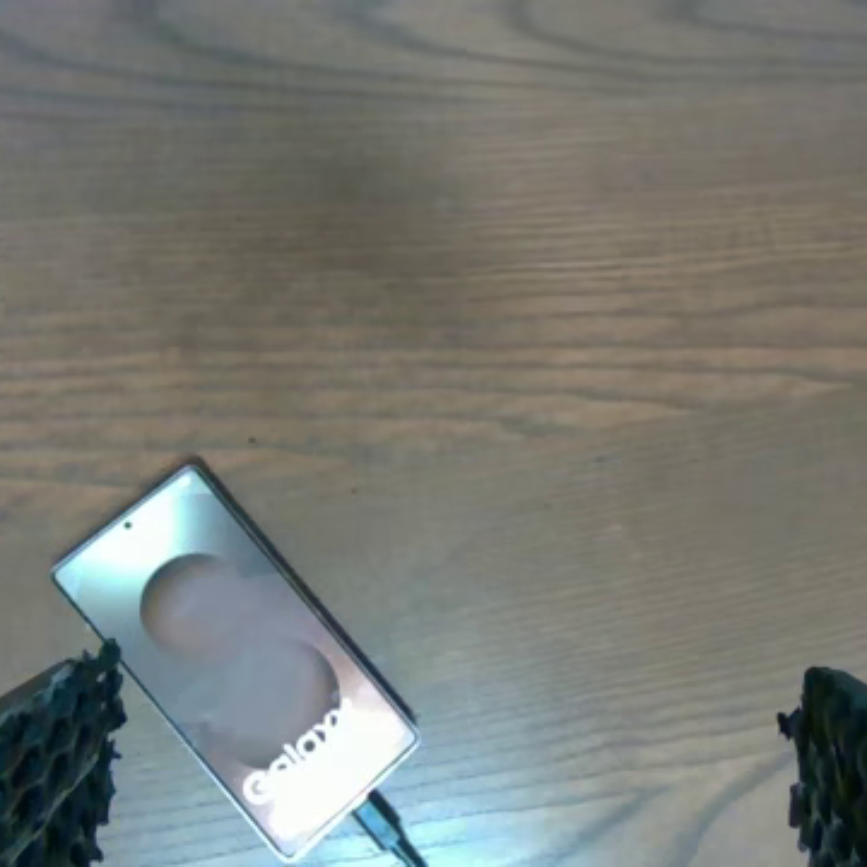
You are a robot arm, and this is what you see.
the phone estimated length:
16.4 centimeters
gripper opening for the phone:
7.9 centimeters
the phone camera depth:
34.4 centimeters
